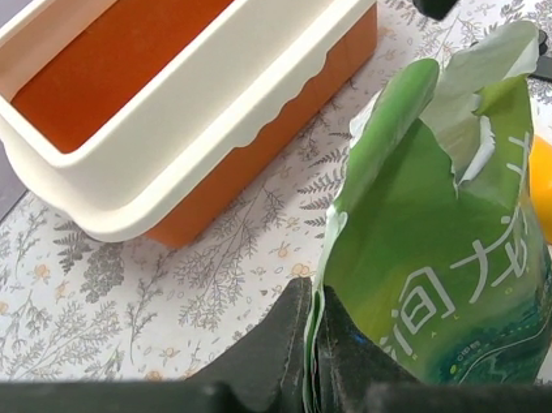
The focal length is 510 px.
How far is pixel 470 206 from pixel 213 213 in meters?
0.346

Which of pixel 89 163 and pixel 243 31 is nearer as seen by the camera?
pixel 89 163

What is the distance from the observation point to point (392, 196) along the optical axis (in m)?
0.177

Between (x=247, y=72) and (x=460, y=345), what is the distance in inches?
11.29

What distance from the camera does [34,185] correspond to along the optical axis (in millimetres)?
469

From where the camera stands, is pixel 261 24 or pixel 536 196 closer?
pixel 536 196

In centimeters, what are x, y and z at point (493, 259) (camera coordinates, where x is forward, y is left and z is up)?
(21.6, -9.5, -2.3)

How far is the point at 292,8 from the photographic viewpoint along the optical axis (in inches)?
17.20

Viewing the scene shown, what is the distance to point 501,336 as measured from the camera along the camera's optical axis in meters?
0.253

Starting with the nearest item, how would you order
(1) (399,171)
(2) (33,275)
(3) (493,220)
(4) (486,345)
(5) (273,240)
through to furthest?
(1) (399,171), (3) (493,220), (4) (486,345), (5) (273,240), (2) (33,275)

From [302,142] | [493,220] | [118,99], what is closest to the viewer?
[493,220]

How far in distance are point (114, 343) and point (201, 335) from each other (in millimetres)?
94

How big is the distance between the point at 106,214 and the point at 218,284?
123 millimetres

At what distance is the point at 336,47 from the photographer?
0.489m

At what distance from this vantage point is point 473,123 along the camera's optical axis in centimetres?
19.9

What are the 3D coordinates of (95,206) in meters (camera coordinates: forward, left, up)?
(0.426, 0.145, -0.001)

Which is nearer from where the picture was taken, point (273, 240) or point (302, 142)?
point (273, 240)

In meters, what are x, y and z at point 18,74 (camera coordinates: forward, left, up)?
(0.555, 0.264, 0.135)

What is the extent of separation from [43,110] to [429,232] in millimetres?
509

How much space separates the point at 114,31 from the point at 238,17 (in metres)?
0.248

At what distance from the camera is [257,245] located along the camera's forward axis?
1.621 feet

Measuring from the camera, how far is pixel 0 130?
1.740ft

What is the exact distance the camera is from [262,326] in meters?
0.104
